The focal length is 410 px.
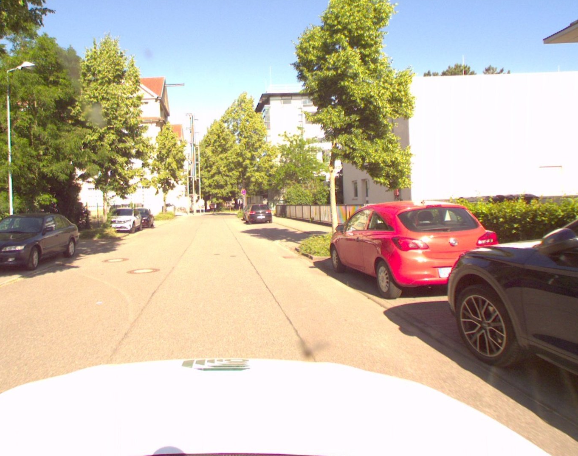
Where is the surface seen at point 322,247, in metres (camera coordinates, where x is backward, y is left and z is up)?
(-11.87, -0.82, -0.50)

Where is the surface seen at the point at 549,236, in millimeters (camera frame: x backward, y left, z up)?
(-3391, -1811, -43)

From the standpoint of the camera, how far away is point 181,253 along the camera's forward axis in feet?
40.3

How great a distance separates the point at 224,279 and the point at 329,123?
5.94 meters

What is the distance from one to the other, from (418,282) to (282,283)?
2.42m

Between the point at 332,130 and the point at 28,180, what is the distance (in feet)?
47.8

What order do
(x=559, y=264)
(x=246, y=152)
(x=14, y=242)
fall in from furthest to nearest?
(x=246, y=152) > (x=14, y=242) > (x=559, y=264)

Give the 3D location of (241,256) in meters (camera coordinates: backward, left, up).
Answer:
(-11.71, 1.42, -0.80)

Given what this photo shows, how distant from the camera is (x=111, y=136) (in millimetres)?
18716

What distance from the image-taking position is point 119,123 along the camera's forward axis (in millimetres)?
19153

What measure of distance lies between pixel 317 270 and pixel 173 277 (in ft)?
10.7

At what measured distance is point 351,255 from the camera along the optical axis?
8.26 metres

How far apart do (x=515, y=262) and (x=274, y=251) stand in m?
9.56

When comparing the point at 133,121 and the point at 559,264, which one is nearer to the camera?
the point at 559,264

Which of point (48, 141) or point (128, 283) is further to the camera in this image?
point (48, 141)

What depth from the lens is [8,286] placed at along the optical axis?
759 cm

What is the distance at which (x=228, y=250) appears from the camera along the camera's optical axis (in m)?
13.3

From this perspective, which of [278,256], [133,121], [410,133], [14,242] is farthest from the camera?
[410,133]

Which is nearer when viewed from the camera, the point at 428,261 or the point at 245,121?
the point at 428,261

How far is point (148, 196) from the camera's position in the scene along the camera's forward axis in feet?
219

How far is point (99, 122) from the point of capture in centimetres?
1852

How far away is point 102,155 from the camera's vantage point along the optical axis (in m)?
18.1

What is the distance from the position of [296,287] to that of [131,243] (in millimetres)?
11144
